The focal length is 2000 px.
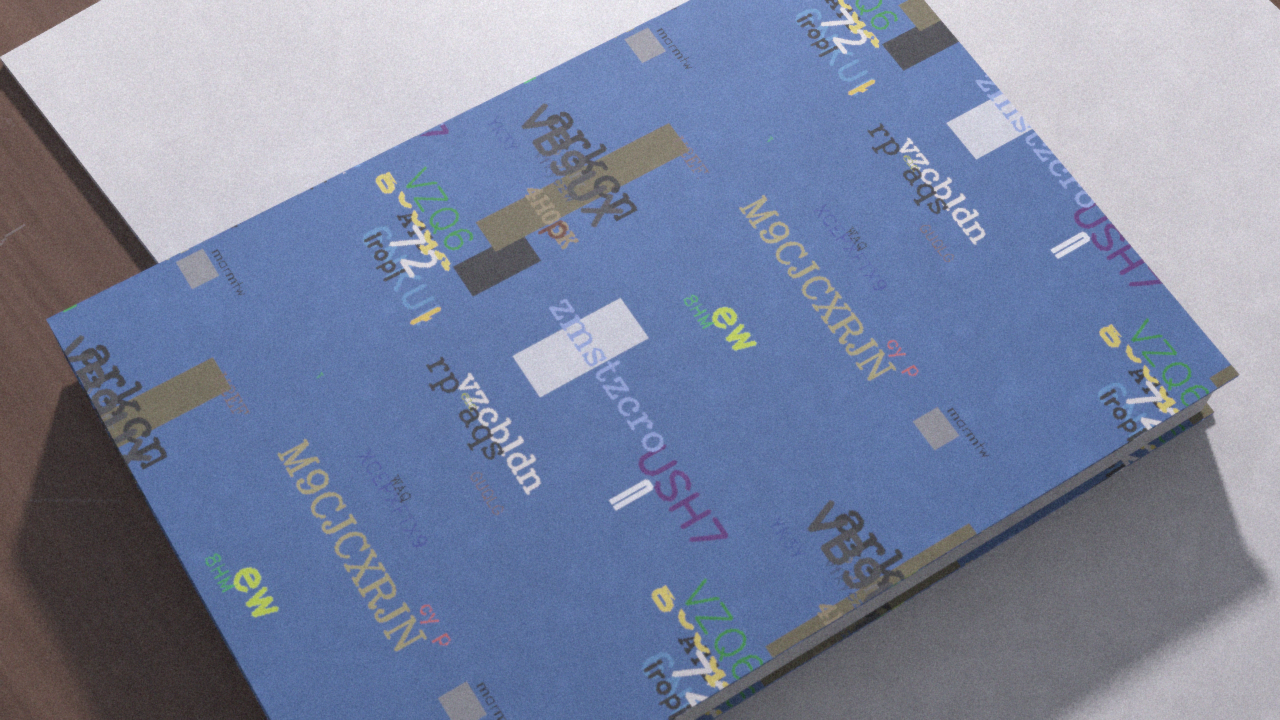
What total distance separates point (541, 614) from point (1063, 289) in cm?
11.4

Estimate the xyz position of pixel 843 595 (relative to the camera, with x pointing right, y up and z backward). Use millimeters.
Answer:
(35, -40, -340)

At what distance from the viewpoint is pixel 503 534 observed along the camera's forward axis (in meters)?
0.343

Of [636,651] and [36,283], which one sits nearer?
[636,651]

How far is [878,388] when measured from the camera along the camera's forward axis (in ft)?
1.173

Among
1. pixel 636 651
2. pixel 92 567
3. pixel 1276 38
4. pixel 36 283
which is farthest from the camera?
pixel 1276 38

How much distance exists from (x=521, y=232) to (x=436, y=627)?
3.07 inches

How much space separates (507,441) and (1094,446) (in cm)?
10.4

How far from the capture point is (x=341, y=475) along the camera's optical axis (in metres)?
0.347

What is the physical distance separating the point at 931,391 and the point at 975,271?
2.7 cm

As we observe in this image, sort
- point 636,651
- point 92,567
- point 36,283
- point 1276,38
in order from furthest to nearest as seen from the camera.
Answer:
point 1276,38
point 36,283
point 92,567
point 636,651

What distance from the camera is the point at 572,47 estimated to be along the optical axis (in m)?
0.410

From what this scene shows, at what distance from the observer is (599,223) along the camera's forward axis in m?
0.371

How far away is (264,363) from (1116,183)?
171 mm

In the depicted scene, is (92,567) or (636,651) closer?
(636,651)

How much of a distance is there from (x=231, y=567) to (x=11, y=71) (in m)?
0.127

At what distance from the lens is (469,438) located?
0.351 m

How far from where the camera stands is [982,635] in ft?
1.164

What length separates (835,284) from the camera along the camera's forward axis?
36.7 centimetres

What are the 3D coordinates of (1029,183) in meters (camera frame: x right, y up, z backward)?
(0.074, 0.033, -0.378)

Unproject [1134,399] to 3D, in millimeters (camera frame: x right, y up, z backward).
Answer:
(89, -7, -358)

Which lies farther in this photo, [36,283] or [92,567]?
[36,283]

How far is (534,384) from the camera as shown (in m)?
0.356
